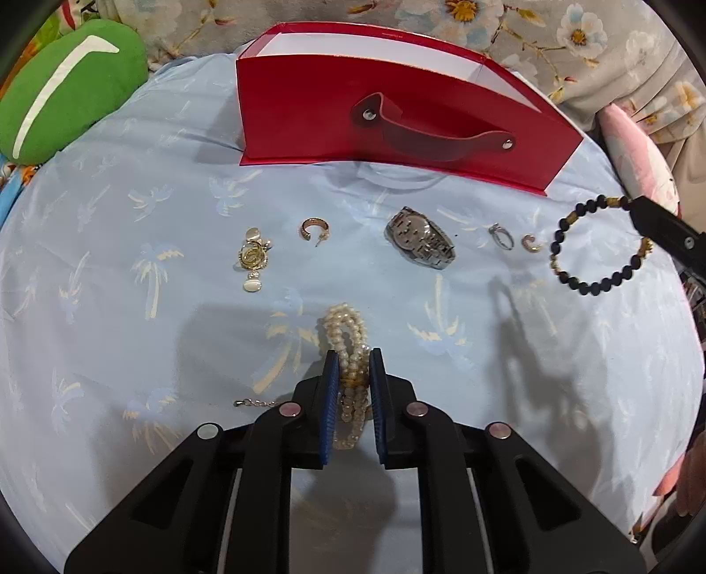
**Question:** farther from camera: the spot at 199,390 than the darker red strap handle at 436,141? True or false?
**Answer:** false

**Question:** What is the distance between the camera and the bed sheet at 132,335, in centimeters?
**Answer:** 11.9 cm

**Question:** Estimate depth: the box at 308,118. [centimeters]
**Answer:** 17.1 cm

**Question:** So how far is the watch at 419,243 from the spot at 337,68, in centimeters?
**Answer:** 13.1 cm

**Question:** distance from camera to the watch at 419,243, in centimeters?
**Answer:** 16.4 cm

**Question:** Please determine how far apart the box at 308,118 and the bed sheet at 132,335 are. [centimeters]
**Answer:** 18.7 cm

